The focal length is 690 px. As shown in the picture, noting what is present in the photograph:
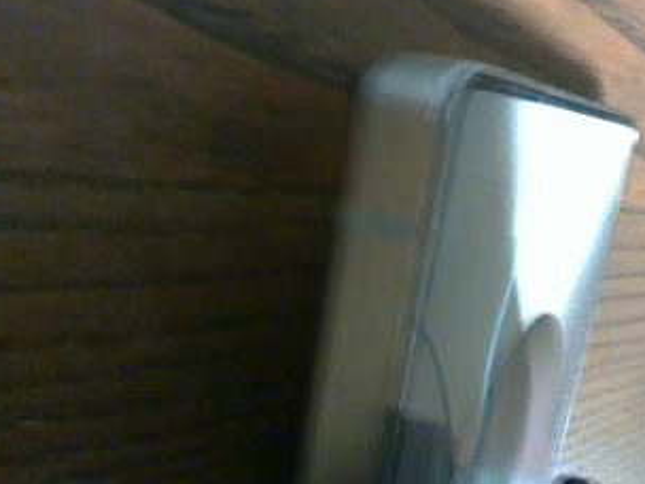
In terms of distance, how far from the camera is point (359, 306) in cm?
8.8

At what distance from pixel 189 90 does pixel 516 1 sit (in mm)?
53

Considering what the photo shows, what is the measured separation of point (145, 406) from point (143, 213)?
0.022m

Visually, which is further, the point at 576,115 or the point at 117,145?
the point at 576,115

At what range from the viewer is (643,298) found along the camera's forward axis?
0.152m

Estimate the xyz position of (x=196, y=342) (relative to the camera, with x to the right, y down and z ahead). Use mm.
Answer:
(-14, 12, 82)

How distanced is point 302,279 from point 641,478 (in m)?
0.144

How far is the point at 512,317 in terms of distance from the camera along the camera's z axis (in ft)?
0.337

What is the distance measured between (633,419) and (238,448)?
120 mm

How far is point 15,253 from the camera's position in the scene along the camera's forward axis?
0.068 m

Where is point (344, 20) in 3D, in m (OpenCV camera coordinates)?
(0.003, -0.026, 0.083)

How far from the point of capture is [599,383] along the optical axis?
149 millimetres

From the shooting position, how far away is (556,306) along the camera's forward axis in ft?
0.367

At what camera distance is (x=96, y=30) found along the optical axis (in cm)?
6.7

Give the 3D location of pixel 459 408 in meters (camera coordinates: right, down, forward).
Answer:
(0.020, 0.025, 0.099)

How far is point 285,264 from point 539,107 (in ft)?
0.140

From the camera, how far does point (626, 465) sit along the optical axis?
172 millimetres

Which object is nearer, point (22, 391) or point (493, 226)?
point (22, 391)

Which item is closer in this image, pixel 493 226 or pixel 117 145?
pixel 117 145

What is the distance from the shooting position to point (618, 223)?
0.443 feet
